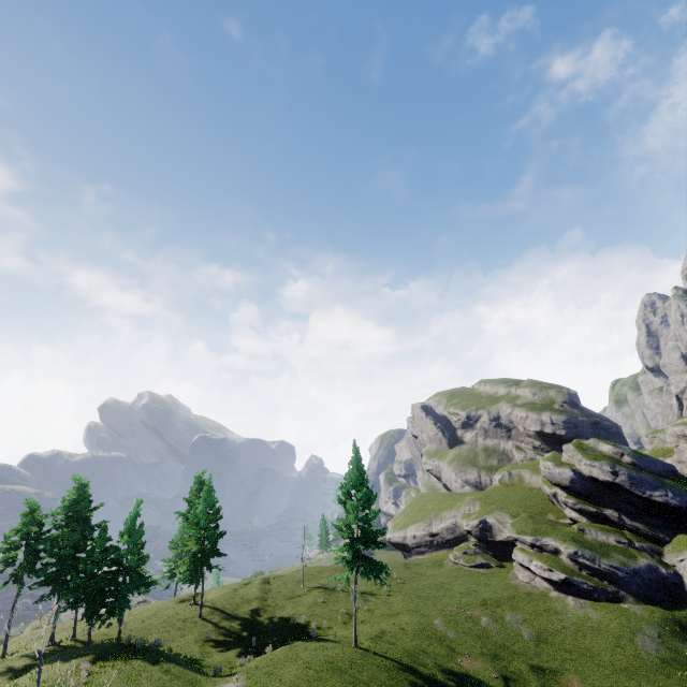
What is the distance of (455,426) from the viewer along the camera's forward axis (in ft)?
261

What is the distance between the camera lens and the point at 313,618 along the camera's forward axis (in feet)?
111

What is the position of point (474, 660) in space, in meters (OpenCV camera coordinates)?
(10.41, 25.11, 27.19)

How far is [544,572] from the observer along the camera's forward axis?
122 feet

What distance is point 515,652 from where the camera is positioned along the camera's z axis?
28.7m

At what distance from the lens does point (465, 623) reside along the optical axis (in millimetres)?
32094

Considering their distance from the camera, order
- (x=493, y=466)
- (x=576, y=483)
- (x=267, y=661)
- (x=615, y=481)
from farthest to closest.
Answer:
(x=493, y=466) > (x=576, y=483) > (x=615, y=481) > (x=267, y=661)

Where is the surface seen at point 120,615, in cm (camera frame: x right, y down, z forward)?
(-1892, 2311, 2917)

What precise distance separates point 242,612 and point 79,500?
19774 mm

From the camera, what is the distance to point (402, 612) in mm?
34188

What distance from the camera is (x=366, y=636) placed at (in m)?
29.0

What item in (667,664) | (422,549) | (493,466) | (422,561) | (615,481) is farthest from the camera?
(493,466)

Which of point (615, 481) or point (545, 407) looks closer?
point (615, 481)

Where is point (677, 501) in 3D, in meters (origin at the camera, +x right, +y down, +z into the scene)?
(35.93, 17.01, 36.91)

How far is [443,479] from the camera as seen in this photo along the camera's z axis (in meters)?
74.2

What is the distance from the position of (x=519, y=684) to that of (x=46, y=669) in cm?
3350

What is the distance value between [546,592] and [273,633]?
28.8 metres

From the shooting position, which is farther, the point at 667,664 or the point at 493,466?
the point at 493,466

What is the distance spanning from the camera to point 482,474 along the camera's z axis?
6719 centimetres

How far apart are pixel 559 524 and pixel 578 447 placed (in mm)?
10044

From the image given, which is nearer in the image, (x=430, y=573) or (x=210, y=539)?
(x=210, y=539)

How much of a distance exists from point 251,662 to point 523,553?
31826 mm

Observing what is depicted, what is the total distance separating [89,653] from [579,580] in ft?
145
